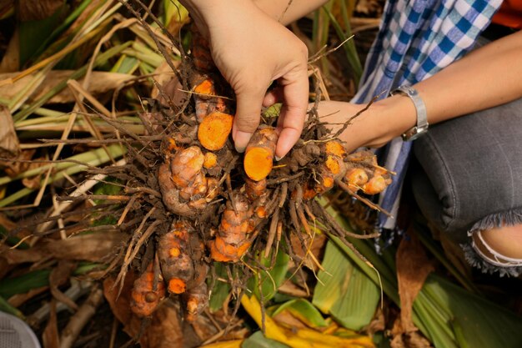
front-most of the wristwatch seen at (x=419, y=113), the cut turmeric slice seen at (x=260, y=153): The cut turmeric slice.
farther target (the dried leaf seen at (x=410, y=275), the turmeric root clump seen at (x=180, y=256)): The dried leaf.
proximity winner point (x=153, y=250) vs point (x=327, y=282): Point (x=153, y=250).
distance camera to point (x=484, y=59): 864 mm.
depth of point (x=149, y=220): 769 mm.
distance between the dried leaf seen at (x=410, y=275) and the cut turmeric slice seen at (x=260, y=153): 387 mm.
